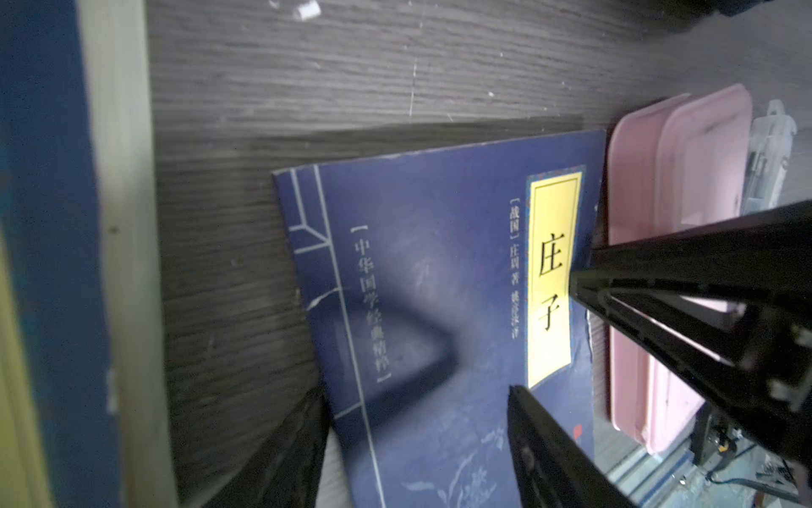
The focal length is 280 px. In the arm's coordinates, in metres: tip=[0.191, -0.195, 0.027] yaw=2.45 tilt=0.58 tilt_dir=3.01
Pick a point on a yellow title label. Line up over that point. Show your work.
Yellow title label: pixel (553, 280)
Where the gripper would land: (406, 399)
Error right in the image ≈ 0.072 m
Error up in the image ≈ 0.030 m
Image right, in the arm's axes = (cos(yaw), sin(yaw)) = (cos(2.45), sin(2.45)) = (-0.770, 0.638)
Image up, in the arm's axes = (-sin(yaw), cos(yaw)) = (-0.638, -0.770)
Move = error right * image right + error up * image up = 0.072 * (-0.770, 0.638) + 0.030 * (-0.638, -0.770) = (-0.075, 0.023) m
Goal = tip + move = (0.191, -0.195) + (-0.075, 0.023) = (0.116, -0.172) m
Distance to move = sqrt((-0.075)^2 + 0.023^2) = 0.078 m
Lined up already (within 0.02 m)? 0.078 >= 0.02, so no
